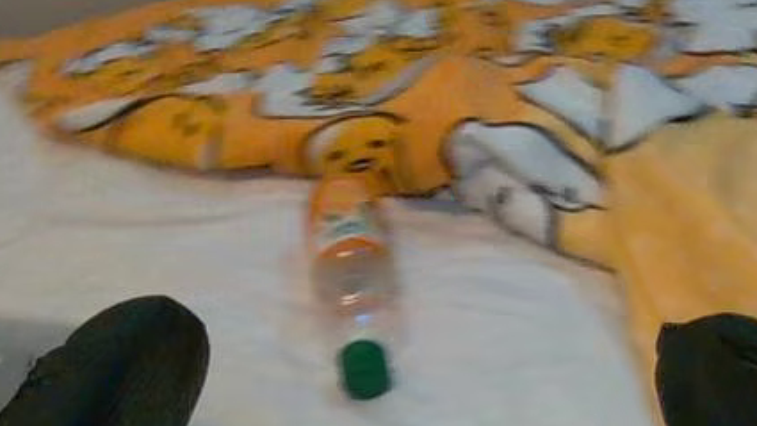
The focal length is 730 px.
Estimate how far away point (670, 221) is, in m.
0.418
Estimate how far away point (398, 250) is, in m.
0.524
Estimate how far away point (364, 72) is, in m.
0.782
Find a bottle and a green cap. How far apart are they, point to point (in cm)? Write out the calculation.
Bottle: pixel (351, 255), depth ≈ 46.1 cm
Green cap: pixel (362, 362), depth ≈ 40.6 cm
Difference across the image ≈ 6.2 cm
Depth difference = 46.1 - 40.6 = 5.5 cm
Total distance = √(difference across the image² + depth difference²) = √(6.2² + 5.5²) = 8.3 cm
